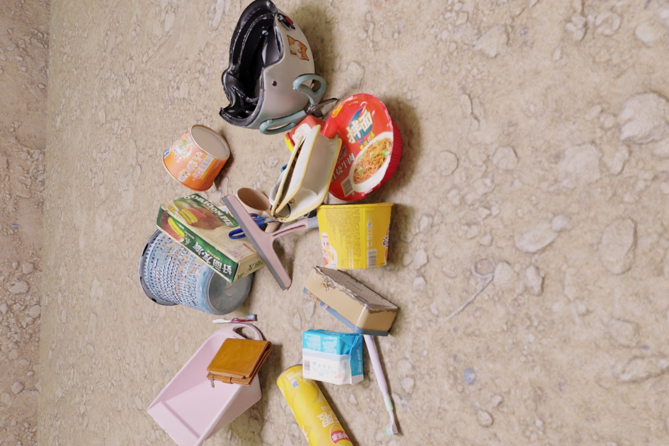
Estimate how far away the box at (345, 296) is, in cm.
100.1
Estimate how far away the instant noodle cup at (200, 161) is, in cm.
144.7
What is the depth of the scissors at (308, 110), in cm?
109.9
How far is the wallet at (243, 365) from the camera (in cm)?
120.9
